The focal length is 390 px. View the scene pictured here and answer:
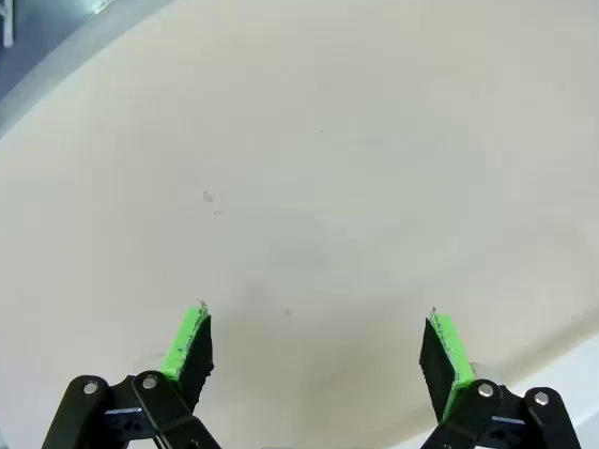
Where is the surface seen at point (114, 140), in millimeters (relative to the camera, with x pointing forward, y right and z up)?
(263, -138, 63)

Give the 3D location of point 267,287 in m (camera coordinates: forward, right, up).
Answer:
(0.245, -0.020, -0.040)

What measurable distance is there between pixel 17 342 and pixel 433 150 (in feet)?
1.115

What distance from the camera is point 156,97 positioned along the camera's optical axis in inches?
10.34

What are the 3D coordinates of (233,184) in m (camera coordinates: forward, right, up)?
(0.254, -0.043, 0.027)

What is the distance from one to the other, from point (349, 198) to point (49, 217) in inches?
8.85

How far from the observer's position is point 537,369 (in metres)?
0.217

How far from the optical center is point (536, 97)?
231 millimetres

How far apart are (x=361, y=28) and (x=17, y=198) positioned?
0.979 ft

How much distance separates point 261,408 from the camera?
0.761ft

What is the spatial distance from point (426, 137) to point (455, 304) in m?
0.109

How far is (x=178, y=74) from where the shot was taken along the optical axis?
0.856 ft

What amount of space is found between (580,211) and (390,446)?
0.683ft

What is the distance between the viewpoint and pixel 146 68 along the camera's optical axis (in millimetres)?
264

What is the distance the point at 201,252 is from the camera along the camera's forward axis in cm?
25.0

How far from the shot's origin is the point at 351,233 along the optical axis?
244mm

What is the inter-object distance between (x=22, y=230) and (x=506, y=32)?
40.3 centimetres

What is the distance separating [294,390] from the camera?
234mm
